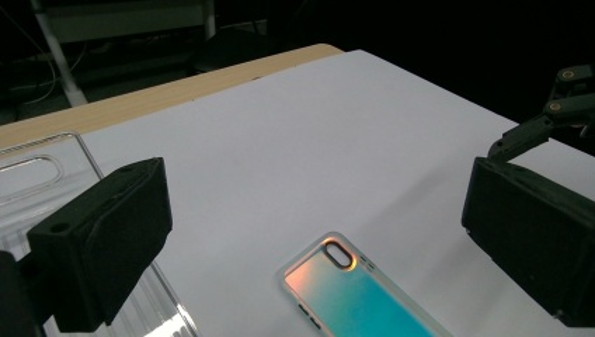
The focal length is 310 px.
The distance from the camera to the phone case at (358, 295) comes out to 25.5 cm.
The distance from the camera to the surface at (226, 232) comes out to 28.4 cm.
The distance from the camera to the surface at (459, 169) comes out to 39.6 cm.
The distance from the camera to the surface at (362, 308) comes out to 24.7 cm.
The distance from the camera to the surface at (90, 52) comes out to 182.6 cm.
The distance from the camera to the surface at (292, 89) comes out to 49.2 cm.
